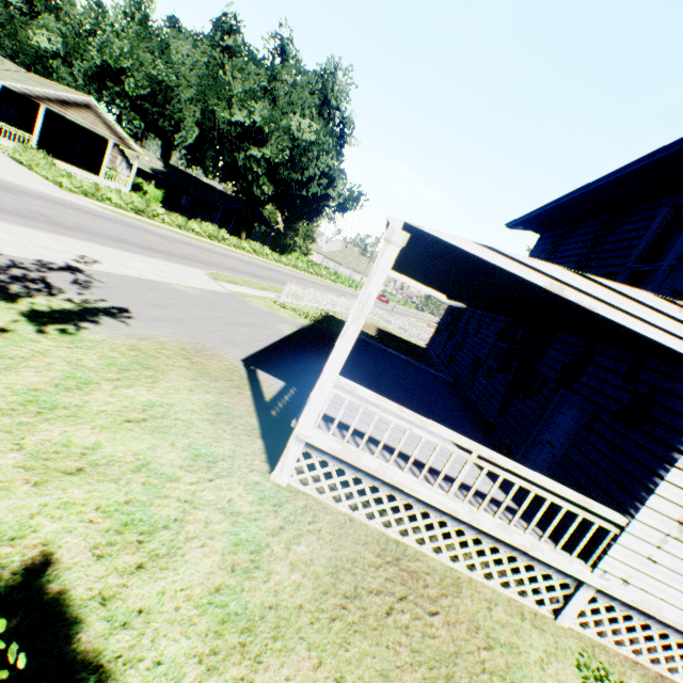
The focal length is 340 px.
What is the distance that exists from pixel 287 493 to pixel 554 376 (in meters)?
6.98

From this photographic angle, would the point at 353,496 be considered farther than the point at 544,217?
No

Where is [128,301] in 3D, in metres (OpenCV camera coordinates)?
(-6.12, -1.15, 9.82)

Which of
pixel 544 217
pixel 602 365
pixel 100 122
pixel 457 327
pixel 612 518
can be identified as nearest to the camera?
pixel 612 518

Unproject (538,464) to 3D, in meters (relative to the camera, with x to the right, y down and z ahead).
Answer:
(4.38, 2.74, 7.59)

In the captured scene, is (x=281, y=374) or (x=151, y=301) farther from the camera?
(x=151, y=301)

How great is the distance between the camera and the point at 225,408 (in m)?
6.89

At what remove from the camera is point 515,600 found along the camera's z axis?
5.46m

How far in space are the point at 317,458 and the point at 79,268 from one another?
396 inches

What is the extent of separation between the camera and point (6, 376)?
16.5 feet

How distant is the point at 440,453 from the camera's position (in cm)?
717

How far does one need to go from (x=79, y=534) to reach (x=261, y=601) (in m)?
2.00

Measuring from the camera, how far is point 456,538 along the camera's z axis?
5.46 m

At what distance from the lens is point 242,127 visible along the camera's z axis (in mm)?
30594

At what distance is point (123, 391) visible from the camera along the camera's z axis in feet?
19.5

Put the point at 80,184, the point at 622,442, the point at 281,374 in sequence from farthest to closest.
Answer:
the point at 80,184 > the point at 281,374 > the point at 622,442

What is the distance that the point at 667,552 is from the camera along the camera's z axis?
5008 millimetres

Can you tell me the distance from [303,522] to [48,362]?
5004 mm

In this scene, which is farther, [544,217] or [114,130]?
[114,130]

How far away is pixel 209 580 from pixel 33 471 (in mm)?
2361

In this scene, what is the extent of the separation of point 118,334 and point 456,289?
32.2 ft

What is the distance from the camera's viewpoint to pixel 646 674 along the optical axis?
5.21 m

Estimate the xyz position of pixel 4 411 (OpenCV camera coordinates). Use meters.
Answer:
(-4.39, 0.91, 4.45)
